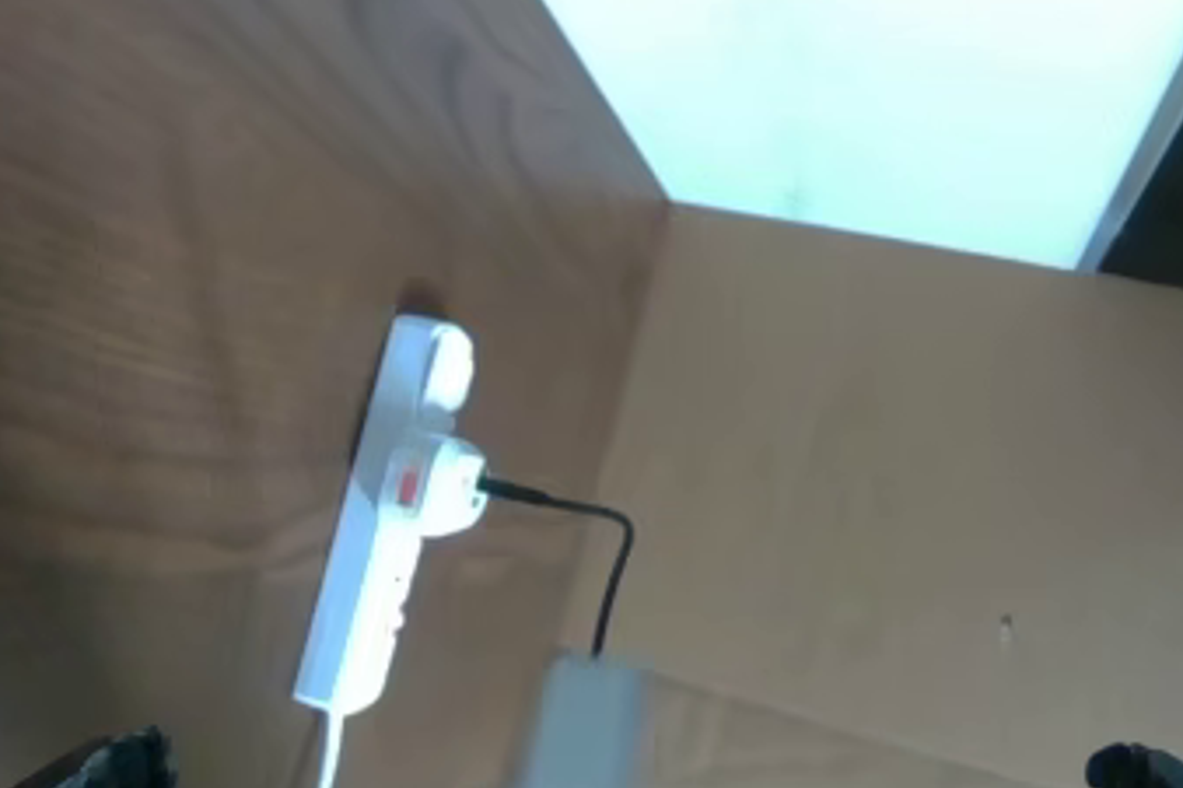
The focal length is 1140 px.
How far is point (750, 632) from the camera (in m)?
0.963
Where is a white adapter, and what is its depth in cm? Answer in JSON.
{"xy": [418, 471], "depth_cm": 57.1}
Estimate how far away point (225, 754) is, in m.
0.532
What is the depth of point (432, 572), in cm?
71.4
